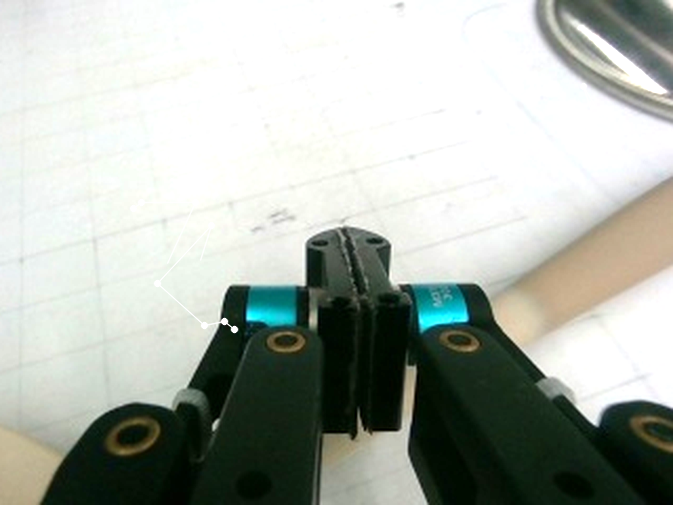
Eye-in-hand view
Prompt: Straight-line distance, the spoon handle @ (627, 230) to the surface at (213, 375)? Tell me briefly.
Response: It comes to 14.0 centimetres.

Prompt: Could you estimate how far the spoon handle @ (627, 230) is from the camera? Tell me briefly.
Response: The depth is 15.1 centimetres.

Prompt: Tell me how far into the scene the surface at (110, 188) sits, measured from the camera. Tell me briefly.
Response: About 16.1 centimetres from the camera.

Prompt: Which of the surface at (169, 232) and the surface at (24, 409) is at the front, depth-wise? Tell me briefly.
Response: Closer: the surface at (24, 409)

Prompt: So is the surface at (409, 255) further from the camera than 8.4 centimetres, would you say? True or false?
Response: True.

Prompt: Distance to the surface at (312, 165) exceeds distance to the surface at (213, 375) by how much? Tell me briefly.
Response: by 10.3 centimetres

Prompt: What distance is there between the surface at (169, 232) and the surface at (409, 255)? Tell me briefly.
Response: I'd say 8.1 centimetres.

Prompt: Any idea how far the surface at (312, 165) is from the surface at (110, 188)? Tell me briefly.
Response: My estimate is 7.5 centimetres.

